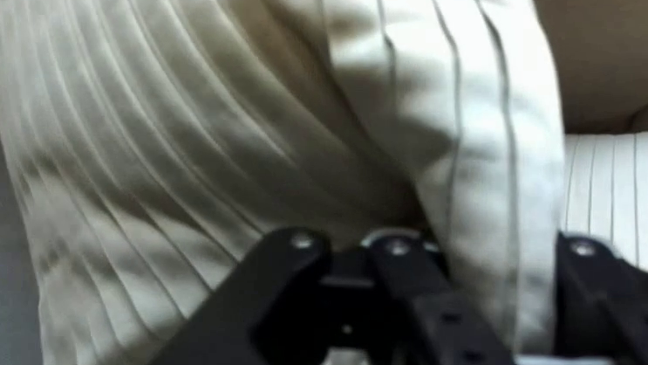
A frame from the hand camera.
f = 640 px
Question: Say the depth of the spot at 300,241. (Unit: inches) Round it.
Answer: The camera is 5 inches from the spot at 300,241.

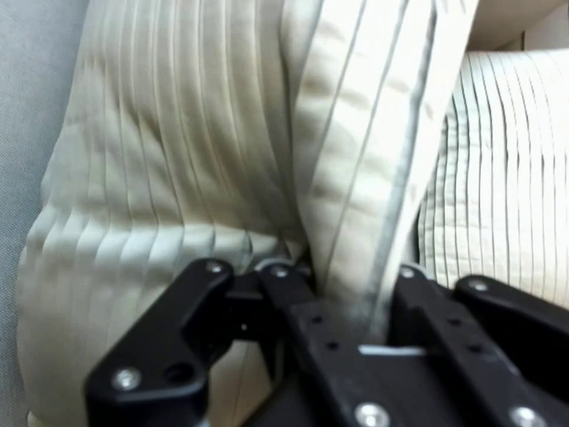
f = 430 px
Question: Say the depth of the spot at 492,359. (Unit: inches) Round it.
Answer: The camera is 3 inches from the spot at 492,359.

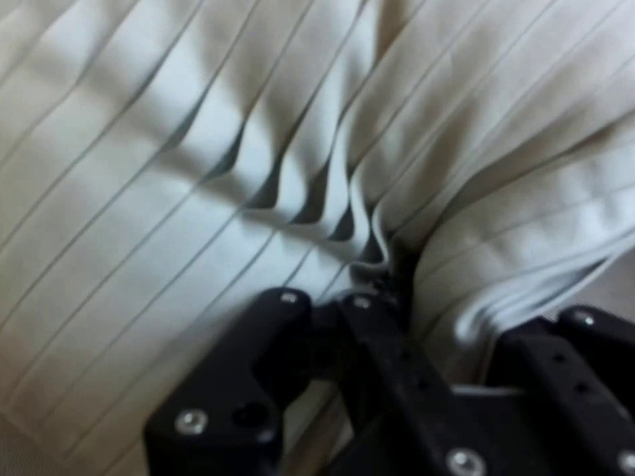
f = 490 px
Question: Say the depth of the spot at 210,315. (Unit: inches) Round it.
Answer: The camera is 5 inches from the spot at 210,315.

